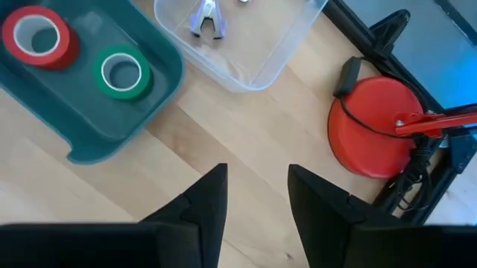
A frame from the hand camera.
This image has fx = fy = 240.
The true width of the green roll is 6.1 centimeters.
